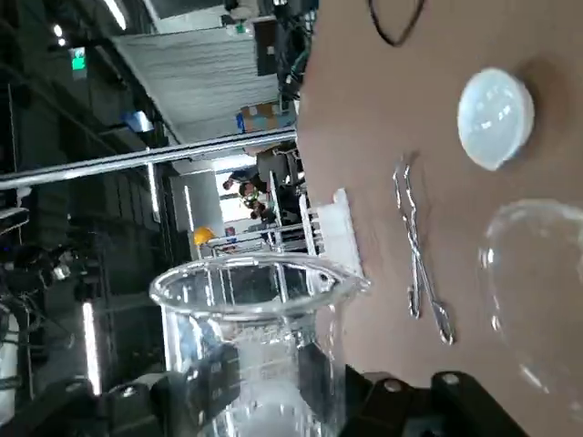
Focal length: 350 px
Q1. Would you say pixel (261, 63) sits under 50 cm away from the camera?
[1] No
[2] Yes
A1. [1]

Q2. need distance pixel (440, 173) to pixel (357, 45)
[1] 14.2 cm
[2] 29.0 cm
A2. [2]

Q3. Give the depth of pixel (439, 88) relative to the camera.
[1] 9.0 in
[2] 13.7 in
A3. [2]

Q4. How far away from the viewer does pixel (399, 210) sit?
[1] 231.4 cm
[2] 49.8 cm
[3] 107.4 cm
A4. [2]

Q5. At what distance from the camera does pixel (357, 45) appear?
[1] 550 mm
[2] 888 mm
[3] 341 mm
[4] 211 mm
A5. [1]

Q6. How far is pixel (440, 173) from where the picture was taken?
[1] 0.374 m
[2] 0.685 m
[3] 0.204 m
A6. [1]

